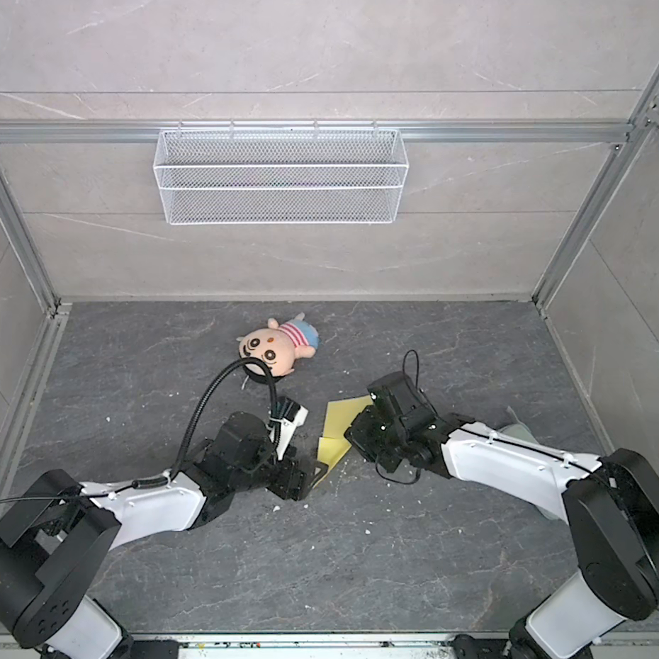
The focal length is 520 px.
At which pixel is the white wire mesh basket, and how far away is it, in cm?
(329, 184), 95.9 cm
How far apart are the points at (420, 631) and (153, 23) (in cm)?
102.9
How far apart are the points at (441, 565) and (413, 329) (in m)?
0.523
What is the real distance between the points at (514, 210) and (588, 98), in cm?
24.0
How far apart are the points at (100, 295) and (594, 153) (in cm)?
110.4
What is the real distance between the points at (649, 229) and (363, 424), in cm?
65.8
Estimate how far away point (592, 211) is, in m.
1.060
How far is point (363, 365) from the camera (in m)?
1.115
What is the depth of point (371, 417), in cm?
84.2
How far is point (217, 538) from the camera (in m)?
0.876
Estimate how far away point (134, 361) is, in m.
1.116
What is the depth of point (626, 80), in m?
0.895
